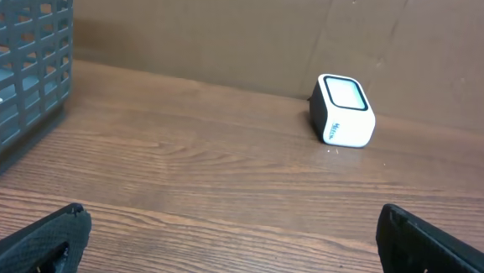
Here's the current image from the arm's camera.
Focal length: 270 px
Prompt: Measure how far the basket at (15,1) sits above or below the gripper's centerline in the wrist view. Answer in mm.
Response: up: 63

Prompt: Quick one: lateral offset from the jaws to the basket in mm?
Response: left: 202

